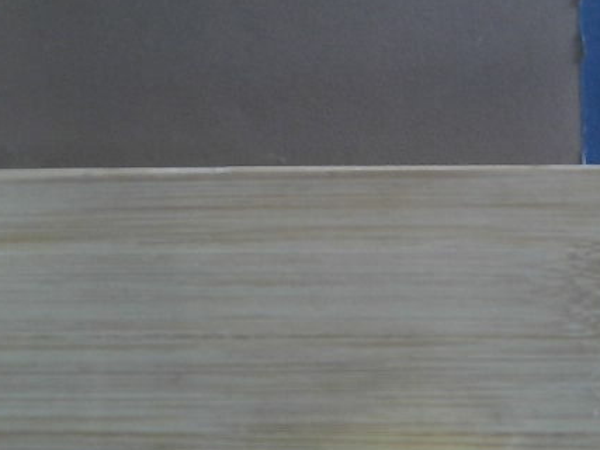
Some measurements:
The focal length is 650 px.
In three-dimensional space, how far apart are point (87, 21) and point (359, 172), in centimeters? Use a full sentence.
The distance from point (87, 21) to point (359, 172) is 9.3 cm.
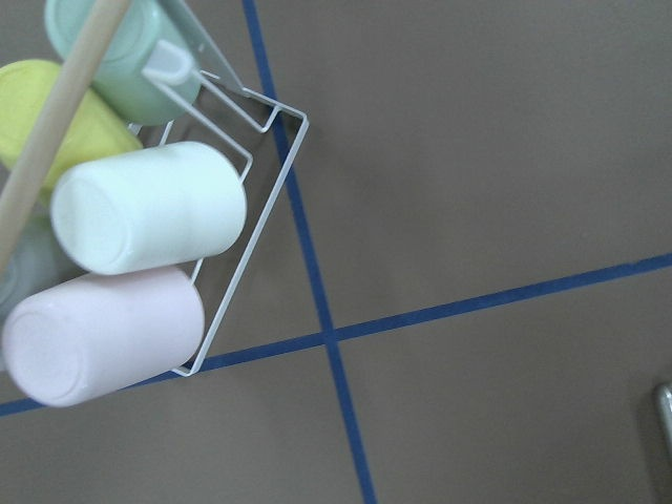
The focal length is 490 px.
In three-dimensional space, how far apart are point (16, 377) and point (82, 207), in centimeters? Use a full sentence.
The distance from point (16, 377) to point (82, 207) is 9.1 cm.
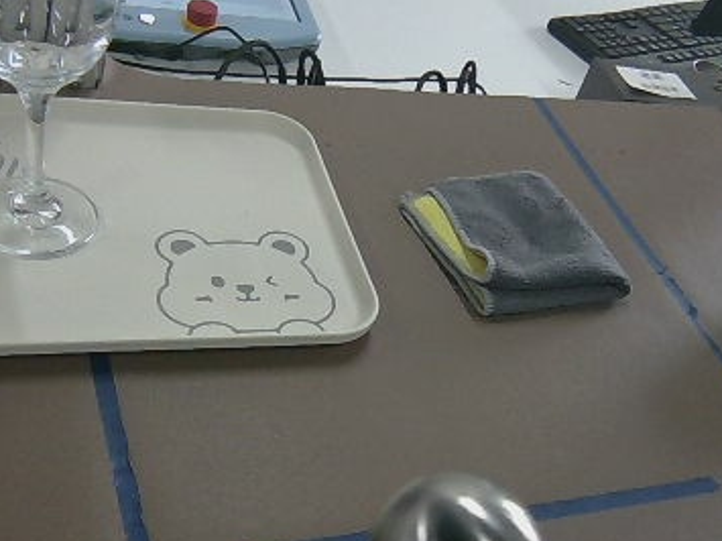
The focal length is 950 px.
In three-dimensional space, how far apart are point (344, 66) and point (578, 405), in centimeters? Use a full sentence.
The distance from point (344, 66) to point (578, 405) is 55.1 cm.
